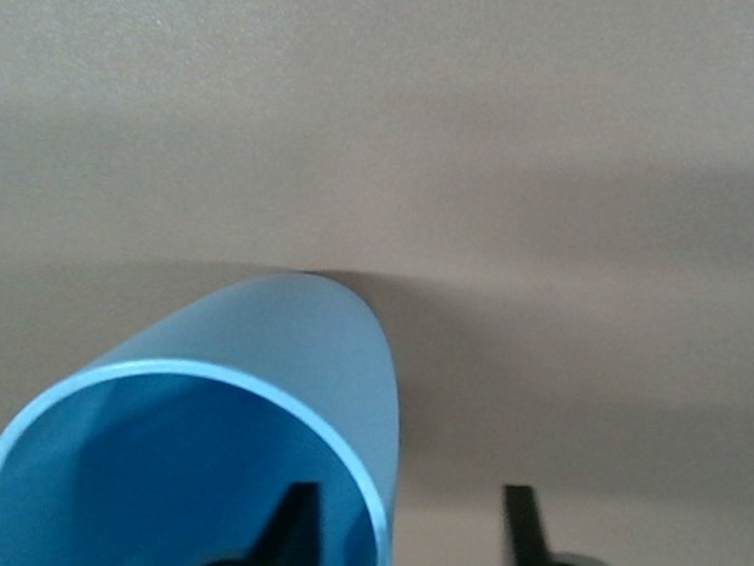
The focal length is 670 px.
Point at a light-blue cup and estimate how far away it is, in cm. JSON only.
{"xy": [145, 471], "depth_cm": 17.3}
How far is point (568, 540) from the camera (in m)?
0.241
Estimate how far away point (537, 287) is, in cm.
21.6
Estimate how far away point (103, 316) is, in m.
0.224
